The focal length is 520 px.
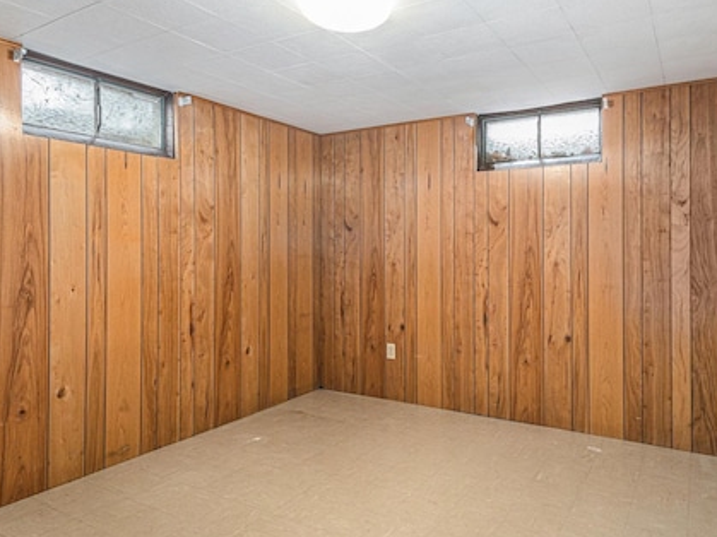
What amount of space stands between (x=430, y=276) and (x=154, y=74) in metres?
2.31

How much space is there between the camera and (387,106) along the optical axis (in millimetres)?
3594

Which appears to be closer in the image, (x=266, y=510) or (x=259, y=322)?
(x=266, y=510)

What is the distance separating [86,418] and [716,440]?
11.5 ft

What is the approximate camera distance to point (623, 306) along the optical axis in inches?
126

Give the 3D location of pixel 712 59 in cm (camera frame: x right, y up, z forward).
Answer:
(183, 108, 253)

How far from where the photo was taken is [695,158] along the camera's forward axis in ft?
9.57

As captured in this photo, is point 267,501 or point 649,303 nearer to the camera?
point 267,501

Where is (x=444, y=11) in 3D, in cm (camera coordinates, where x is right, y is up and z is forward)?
(36, 107, 207)

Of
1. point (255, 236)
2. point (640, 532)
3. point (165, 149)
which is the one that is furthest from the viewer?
point (255, 236)

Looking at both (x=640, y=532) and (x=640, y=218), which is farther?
(x=640, y=218)

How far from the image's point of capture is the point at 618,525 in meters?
2.28

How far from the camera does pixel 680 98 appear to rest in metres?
2.94

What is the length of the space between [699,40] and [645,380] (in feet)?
6.41

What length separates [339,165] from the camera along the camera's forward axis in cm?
440

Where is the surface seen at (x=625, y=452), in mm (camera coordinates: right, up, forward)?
(1568, -1068, 3049)

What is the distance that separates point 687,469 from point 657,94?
7.04 feet

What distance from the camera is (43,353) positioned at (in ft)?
8.96

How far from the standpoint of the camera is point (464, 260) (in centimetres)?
381

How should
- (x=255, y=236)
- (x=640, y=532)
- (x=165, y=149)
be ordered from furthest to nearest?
(x=255, y=236) > (x=165, y=149) > (x=640, y=532)

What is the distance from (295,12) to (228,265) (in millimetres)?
2004

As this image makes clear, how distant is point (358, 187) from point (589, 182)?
1821 mm

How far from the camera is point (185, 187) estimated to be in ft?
11.1
